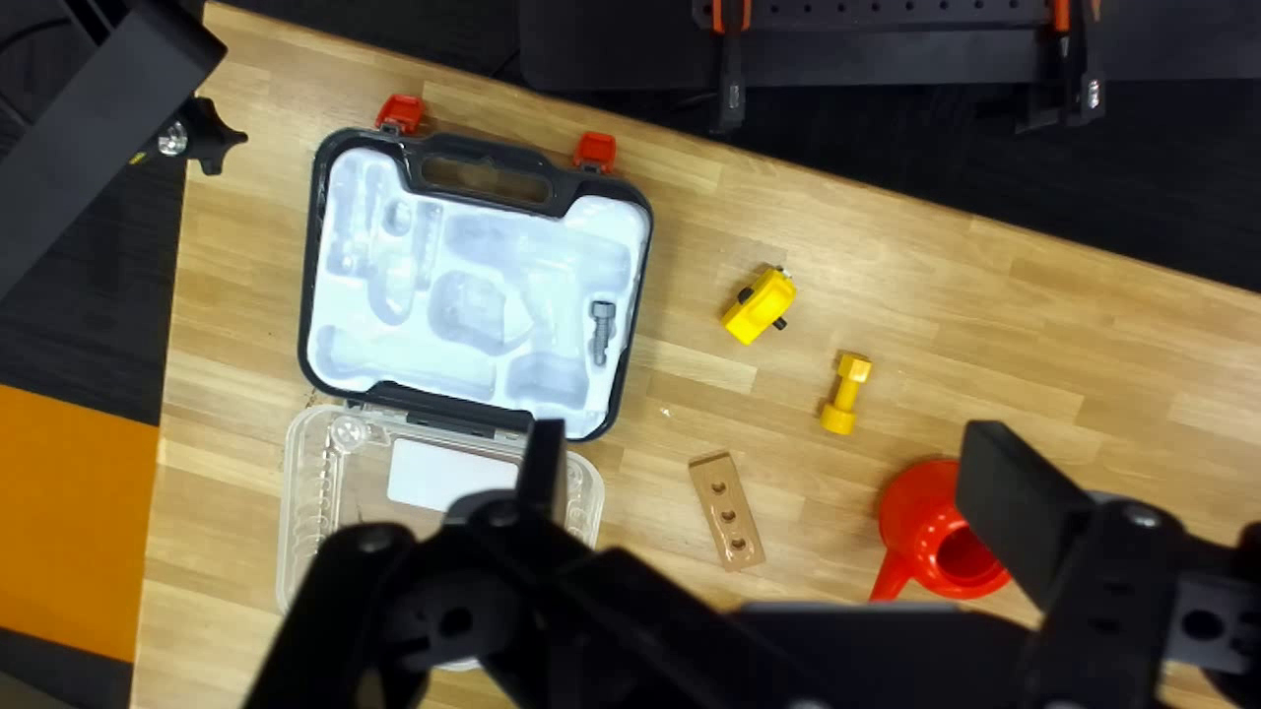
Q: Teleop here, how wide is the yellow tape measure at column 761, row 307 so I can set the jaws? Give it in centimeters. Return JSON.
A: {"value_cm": 4.6}
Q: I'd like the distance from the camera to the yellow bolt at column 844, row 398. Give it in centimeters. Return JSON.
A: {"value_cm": 62.9}
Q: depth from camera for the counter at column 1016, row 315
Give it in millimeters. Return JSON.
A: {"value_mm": 624}
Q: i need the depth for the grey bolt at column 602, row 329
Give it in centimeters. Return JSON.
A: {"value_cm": 60.4}
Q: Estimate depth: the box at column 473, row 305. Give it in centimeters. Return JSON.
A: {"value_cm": 61.2}
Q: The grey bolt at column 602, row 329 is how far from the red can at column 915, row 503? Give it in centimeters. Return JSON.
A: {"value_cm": 30.7}
